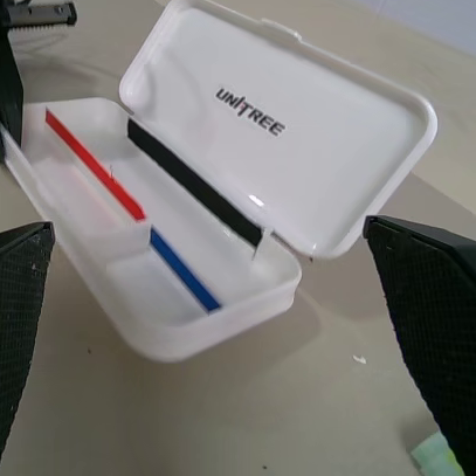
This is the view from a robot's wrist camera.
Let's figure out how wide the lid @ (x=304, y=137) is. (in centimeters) 9.1 centimeters
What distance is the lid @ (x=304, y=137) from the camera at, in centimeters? 24.0 centimeters
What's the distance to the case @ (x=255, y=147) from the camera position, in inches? 10.1 inches
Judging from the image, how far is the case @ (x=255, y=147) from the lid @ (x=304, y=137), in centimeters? 2.9 centimeters
